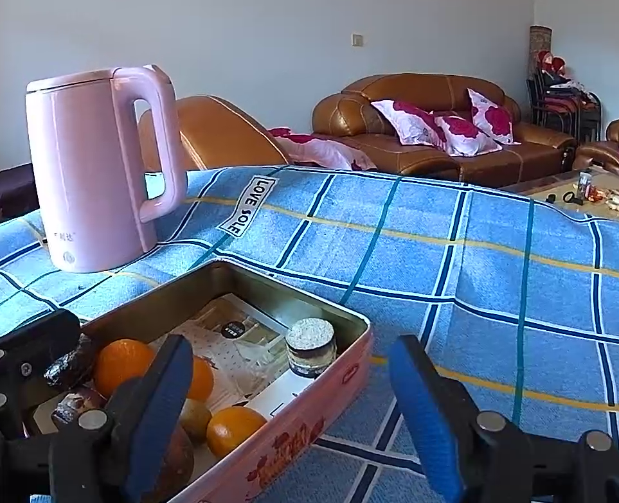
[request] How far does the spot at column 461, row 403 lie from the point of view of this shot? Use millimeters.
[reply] about 88 mm
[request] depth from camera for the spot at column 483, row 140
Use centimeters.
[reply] about 235.9 cm
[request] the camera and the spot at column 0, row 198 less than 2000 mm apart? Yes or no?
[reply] yes
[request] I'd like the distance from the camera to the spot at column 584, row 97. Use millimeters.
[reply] about 2890 mm
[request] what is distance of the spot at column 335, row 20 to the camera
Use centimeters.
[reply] about 236.7 cm
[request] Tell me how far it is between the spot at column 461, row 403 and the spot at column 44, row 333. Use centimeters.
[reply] about 13.9 cm
